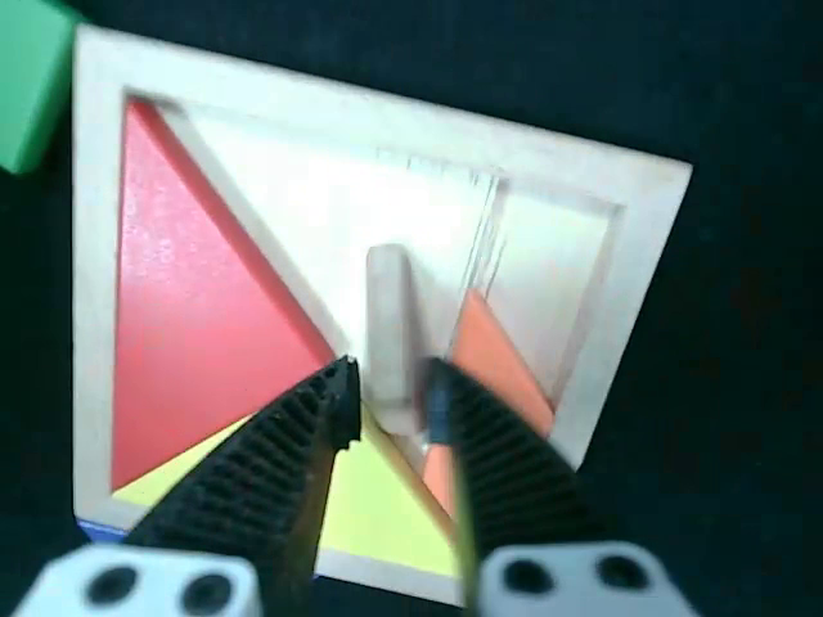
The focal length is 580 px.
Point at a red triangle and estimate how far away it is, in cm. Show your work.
Position in the image: (215, 337)
Edge pixels: (119, 294), (295, 301)
Size in the image = √((295 - 119)² + (301 - 294)²) = 176 px
True size ≈ 4.0 cm
Depth = focal length · true size / size in the image = 580 · 4.0 / 176 = 13.2 cm
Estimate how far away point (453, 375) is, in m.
0.122
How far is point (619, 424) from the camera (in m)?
0.140
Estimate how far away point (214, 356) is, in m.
0.139
